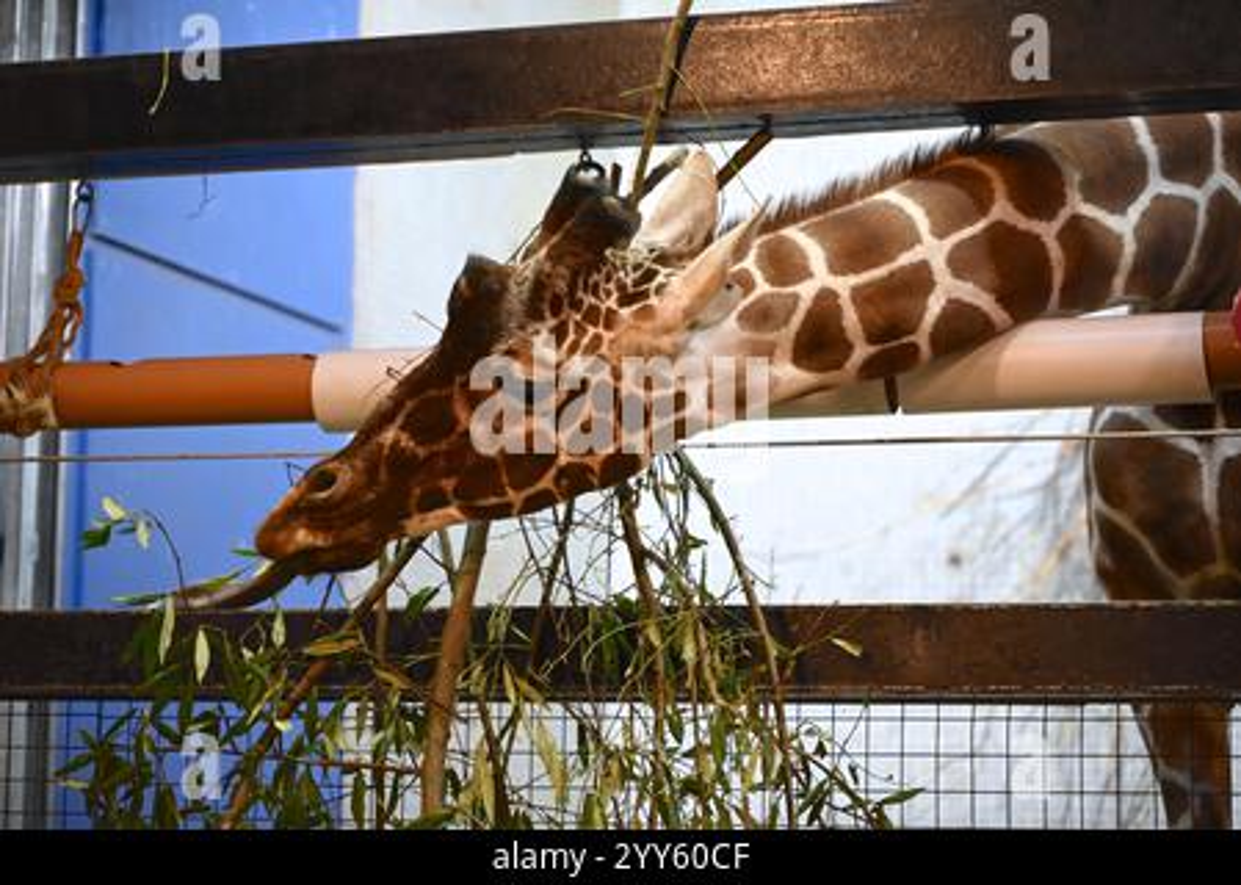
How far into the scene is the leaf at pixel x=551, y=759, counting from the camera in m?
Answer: approximately 3.91 metres
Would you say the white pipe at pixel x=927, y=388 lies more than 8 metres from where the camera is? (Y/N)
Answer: N
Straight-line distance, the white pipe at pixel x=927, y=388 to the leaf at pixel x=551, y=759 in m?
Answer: approximately 0.90 metres
